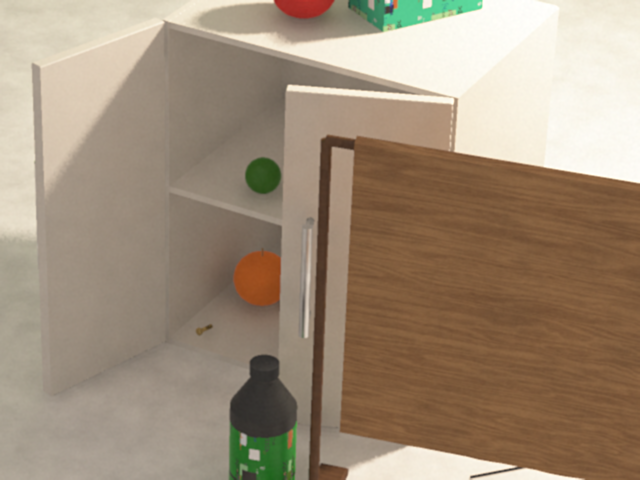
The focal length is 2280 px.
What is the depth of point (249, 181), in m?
2.46
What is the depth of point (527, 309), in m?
2.11
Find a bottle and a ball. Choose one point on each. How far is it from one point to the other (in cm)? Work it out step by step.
Bottle: pixel (263, 425), depth ≈ 225.6 cm
Ball: pixel (263, 175), depth ≈ 245.0 cm
Gap in the image plane ≈ 25.3 cm
Depth gap = 245.0 - 225.6 = 19.4 cm
Distance = √(gap in the image plane² + depth gap²) = √(25.3² + 19.4²) = 31.9 cm
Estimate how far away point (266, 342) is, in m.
2.58
